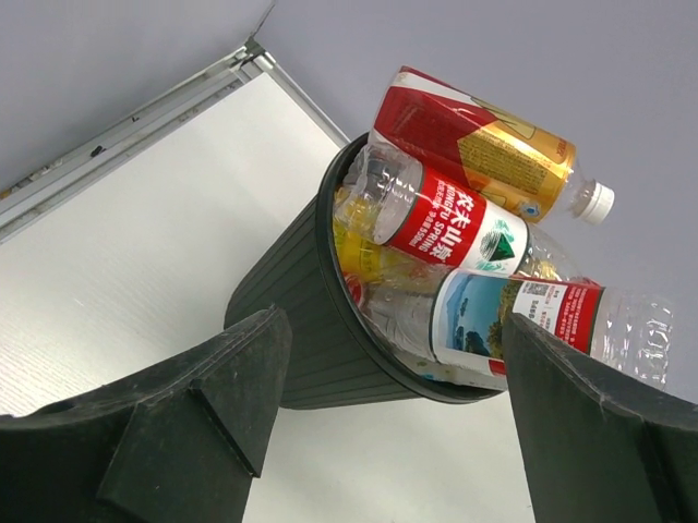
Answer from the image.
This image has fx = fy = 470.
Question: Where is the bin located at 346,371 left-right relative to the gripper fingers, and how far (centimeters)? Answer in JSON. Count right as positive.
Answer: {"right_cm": -4.5}

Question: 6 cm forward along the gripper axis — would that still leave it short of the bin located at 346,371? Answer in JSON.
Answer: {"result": true}

